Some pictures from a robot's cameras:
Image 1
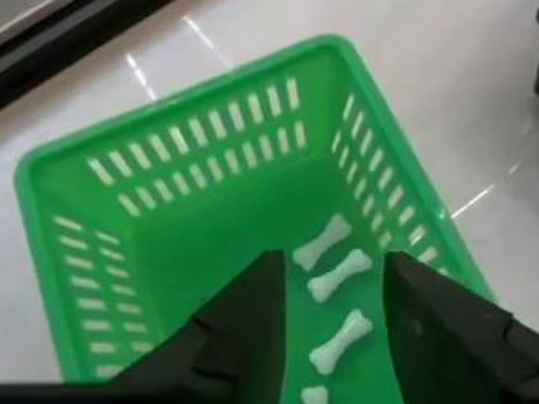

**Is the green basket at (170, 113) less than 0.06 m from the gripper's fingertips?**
Nope.

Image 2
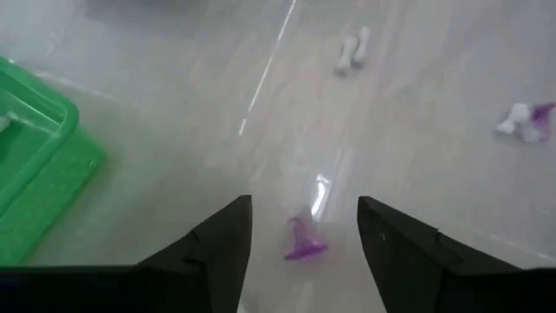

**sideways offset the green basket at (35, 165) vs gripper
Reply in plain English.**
I'd say 0.097 m to the left.

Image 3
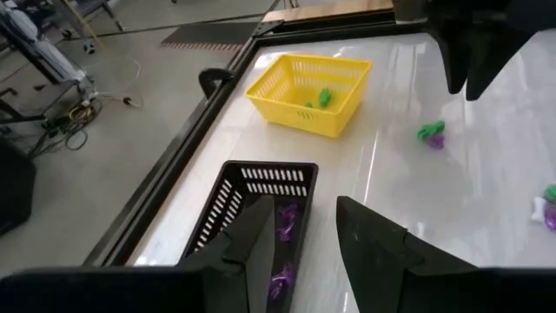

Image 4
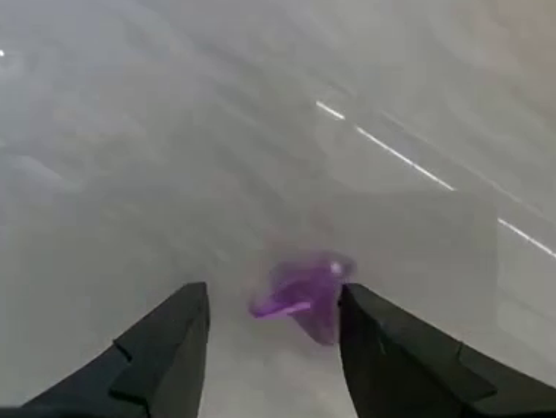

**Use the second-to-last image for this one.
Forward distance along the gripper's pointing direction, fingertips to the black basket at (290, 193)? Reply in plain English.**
0.196 m more.

